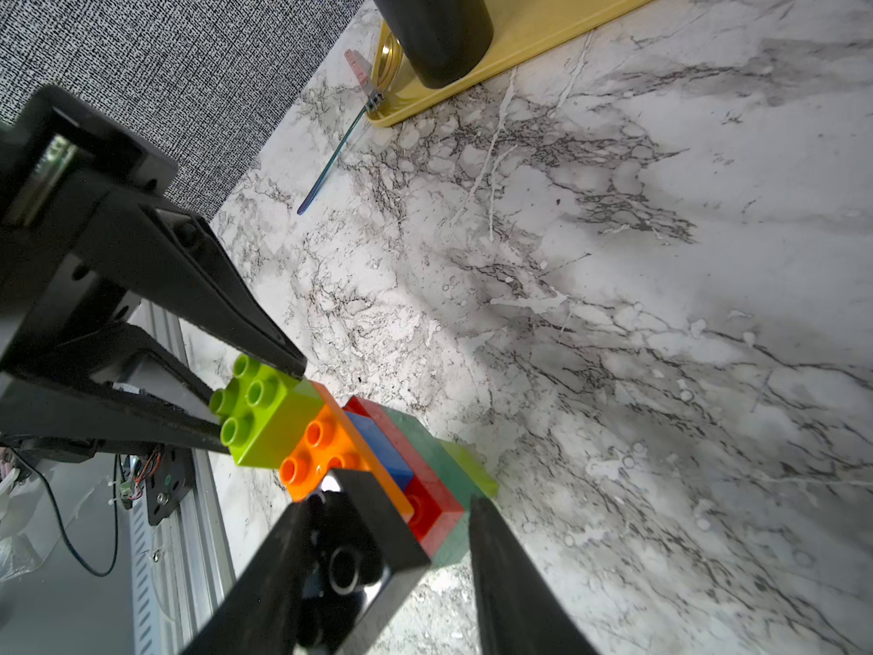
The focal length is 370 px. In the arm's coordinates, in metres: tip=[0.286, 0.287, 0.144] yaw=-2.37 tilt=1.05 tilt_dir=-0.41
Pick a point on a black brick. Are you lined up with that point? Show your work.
Black brick: at (358, 545)
Going straight down, the gripper lands at: (390, 526)
Offset right in the image: about -0.001 m
Offset up in the image: about -0.004 m
Image right, in the arm's axes = (cos(yaw), sin(yaw)) = (cos(-2.37), sin(-2.37)) = (-0.717, -0.697)
Image up, in the arm's axes = (-sin(yaw), cos(yaw)) = (0.697, -0.717)
Move = offset right * image right + offset up * image up = -0.001 * (-0.717, -0.697) + (-0.004) * (0.697, -0.717) = (-0.002, 0.004) m
Goal = tip + move = (0.286, 0.287) + (-0.002, 0.004) = (0.284, 0.291) m
Distance to move = sqrt((-0.002)^2 + 0.004^2) = 0.004 m
Lined up (within 0.02 m)? 0.004 < 0.02, so yes
